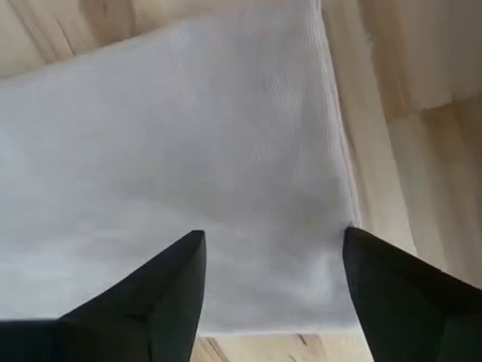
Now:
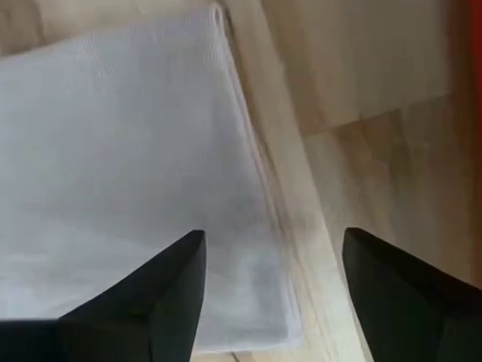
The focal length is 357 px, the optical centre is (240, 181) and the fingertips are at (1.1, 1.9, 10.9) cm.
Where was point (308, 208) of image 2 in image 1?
[390, 194]
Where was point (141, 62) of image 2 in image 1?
[233, 48]
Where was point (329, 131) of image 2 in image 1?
[418, 115]
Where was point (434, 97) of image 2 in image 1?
out of view
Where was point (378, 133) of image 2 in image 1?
[473, 117]
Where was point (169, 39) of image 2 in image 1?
[263, 24]
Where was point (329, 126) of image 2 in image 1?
[418, 109]
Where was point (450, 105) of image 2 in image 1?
out of view
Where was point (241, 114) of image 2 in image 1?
[332, 100]
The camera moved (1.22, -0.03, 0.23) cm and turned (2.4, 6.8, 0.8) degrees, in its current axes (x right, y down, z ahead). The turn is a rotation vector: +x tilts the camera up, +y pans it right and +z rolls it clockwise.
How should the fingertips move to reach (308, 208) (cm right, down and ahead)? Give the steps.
Same point in image 1: (390, 194)
Lens distortion: small
Corrected for the turn = (390, 194) rotated by (-2.4, -6.8, -0.8) degrees = (343, 206)
Shift in x = 343 - 308 = 35 px
Pixels from centre = 343 - 240 = 103 px
Depth = (focal length × move right - pixels from centre × move ahead) / shift = (357 × 1.22 - 103 × 0.23) / 35 = (435.54 - 23.69) / 35 = 411.85 / 35 = 11.8 cm
Right of the camera = (x - centre x) × depth / focal length = (308 - 240) × 11.8 / 357 = 2.2 cm
Down from the camera = (y - centre y) × depth / focal length = (208 - 181) × 11.8 / 357 = 0.9 cm
Offset = (right, down, depth) - fingertips = (2.2, 0.9, 11.8) - (1.1, 1.9, 10.9) = (1.1, -1.0, 0.9) cm
Between the fingers? maybe
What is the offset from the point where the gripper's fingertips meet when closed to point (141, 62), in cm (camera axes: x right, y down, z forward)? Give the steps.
Same point in image 1: (233, 48)
Lens distortion: small
Corrected for the turn = (233, 48) rotated by (-2.4, -6.8, -0.8) degrees = (189, 64)
Shift in x = 189 - 141 = 48 px
Pixels from centre = 189 - 240 = -51 px
Depth = (focal length × move right - pixels from centre × move ahead) / shift = (357 × 1.22 - (-51) × 0.23) / 48 = (435.54 - (-11.73)) / 48 = 447.27 / 48 = 9.3 cm
Right of the camera = (x - centre x) × depth / focal length = (141 - 240) × 9.3 / 357 = -2.6 cm
Down from the camera = (y - centre y) × depth / focal length = (62 - 181) × 9.3 / 357 = -3.1 cm
Offset = (right, down, depth) - fingertips = (-2.6, -3.1, 9.3) - (1.1, 1.9, 10.9) = (-3.7, -5.0, -1.6) cm
Between the fingers? no
